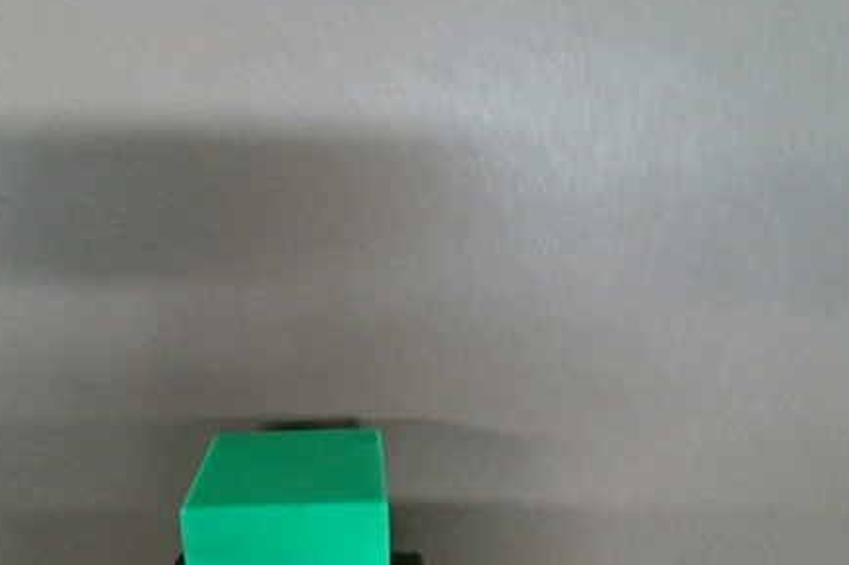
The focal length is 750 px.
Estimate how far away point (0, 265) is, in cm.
16.2
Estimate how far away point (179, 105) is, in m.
0.154
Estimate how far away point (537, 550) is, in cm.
17.4
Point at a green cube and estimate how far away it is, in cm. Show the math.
Location: (286, 521)
Opposite edges: (186, 558), (390, 552)
Size in pixels = sqrt((390 - 186)**2 + (558 - 552)**2) = 204 px
Physical size ~ 3.5 cm
Distance from the camera = focal length * physical size / size in pixels = 750 * 3.5 / 204 = 12.9 cm
